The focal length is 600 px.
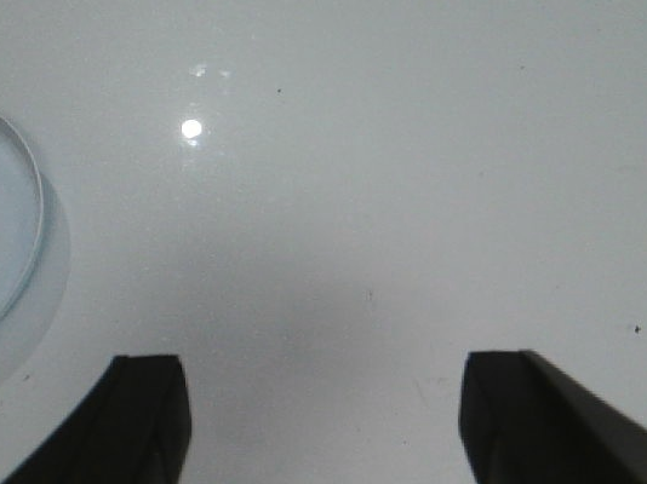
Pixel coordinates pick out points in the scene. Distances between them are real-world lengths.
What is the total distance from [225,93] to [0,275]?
17.9 centimetres

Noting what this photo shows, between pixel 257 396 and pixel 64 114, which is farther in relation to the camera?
pixel 64 114

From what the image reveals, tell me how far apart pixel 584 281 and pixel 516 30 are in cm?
17.8

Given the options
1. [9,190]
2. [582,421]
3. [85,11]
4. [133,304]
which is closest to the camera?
[582,421]

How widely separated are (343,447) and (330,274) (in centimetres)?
9.7

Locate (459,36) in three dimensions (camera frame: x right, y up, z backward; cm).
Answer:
(9.3, 14.0, -41.1)

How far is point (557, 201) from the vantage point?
37.2cm

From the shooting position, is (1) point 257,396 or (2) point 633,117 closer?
(1) point 257,396

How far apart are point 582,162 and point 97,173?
306mm

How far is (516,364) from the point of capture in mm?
105

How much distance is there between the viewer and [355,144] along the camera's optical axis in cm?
38.4

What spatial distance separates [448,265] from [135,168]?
205 millimetres

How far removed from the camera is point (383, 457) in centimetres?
32.3

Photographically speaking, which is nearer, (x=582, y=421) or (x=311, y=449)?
(x=582, y=421)

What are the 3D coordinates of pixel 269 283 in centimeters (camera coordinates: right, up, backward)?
(-3.2, -2.5, -35.3)

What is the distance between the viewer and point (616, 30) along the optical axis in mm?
413

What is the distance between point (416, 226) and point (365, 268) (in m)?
0.041

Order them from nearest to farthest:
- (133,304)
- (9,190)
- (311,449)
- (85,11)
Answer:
(311,449) < (133,304) < (9,190) < (85,11)

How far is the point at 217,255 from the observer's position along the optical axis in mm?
359

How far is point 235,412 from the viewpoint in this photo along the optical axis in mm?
330

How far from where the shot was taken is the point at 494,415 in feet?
0.305

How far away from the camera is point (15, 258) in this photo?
1.173ft

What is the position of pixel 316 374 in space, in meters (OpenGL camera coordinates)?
(-0.004, -0.075, -0.337)
